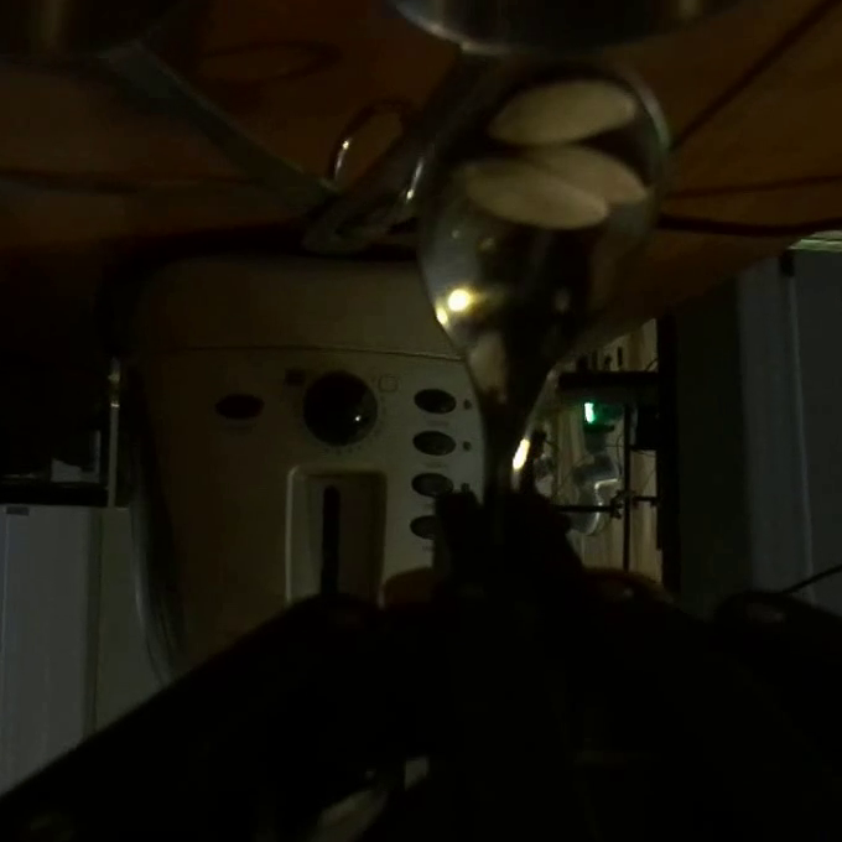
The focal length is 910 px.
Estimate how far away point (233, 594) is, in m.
0.324
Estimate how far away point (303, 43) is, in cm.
19.5
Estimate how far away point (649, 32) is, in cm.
13.2
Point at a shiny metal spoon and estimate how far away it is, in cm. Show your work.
Position in the image: (510, 274)
Edges: (421, 218), (592, 305)
Apparent span = √((592 − 421)² + (305 − 218)²) = 192 px
True span ≈ 2.9 cm
Distance = focal length × true span / apparent span = 910 × 2.9 / 192 = 13.7 cm
